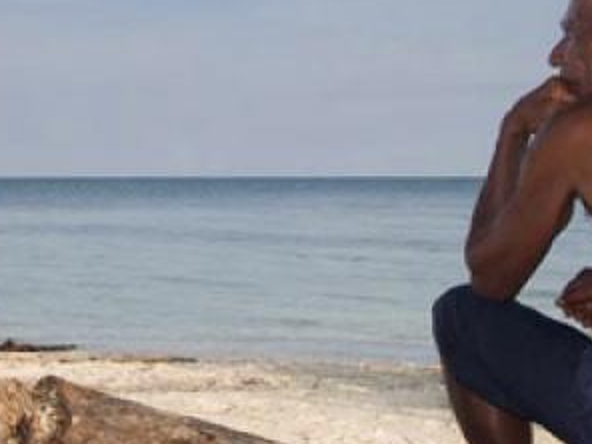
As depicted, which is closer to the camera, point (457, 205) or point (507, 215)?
point (507, 215)

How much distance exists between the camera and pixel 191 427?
4.19 meters

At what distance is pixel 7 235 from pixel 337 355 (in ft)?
97.5

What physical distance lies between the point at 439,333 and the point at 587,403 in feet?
2.05

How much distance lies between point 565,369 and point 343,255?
30.1 m

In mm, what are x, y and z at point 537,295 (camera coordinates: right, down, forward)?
(4466, 1342, 24010)

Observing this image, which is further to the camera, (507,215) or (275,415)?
(275,415)

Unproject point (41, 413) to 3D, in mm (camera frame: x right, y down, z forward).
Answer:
(-860, 644, 4177)

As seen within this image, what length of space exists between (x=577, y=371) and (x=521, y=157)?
794mm

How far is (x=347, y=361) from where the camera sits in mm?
15367

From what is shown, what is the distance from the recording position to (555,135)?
11.8 ft

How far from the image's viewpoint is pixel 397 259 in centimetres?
3247

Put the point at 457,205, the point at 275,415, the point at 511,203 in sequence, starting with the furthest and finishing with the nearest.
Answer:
the point at 457,205 > the point at 275,415 > the point at 511,203

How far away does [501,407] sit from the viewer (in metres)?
4.19

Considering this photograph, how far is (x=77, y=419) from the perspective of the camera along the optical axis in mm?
4164

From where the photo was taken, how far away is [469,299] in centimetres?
414

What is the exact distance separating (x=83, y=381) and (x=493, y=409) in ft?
23.5

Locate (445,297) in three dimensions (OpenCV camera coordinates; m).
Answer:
(0.49, 0.25, 4.28)

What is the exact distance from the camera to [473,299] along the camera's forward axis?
4.13 m

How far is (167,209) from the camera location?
74.2m

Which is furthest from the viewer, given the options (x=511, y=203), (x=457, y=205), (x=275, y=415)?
(x=457, y=205)

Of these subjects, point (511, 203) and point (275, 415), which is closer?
point (511, 203)

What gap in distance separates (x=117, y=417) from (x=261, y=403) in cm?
452
